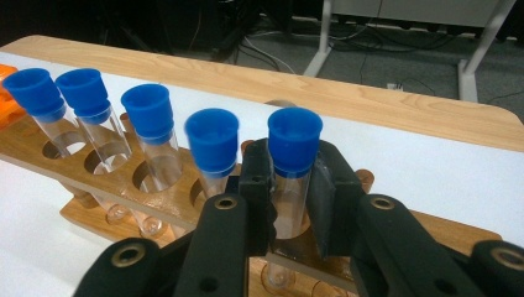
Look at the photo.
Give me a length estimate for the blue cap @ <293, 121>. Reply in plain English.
around 0.019 m
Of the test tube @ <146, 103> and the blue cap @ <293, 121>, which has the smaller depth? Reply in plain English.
Pretty sure it's the blue cap.
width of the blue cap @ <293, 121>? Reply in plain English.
About 0.013 m.
